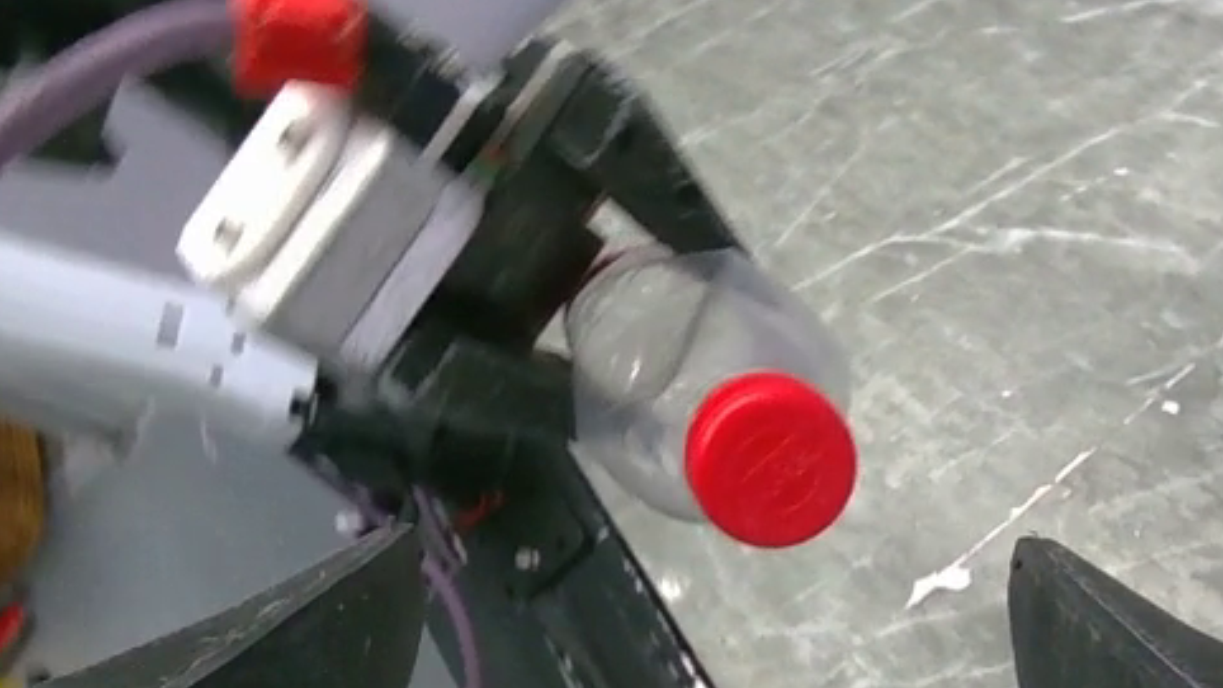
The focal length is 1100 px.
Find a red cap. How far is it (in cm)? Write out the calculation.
Pixel: (775, 460)
Edge pixels: (771, 374), (771, 547)
Apparent size = 547 − 374 = 173 px
True size ≈ 3.1 cm
Depth = focal length × true size / apparent size = 1100 × 3.1 / 173 = 19.7 cm
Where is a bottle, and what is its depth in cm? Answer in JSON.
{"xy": [706, 310], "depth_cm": 25.5}
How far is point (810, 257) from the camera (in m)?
0.617
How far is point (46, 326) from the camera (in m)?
0.473
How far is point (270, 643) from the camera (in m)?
0.104
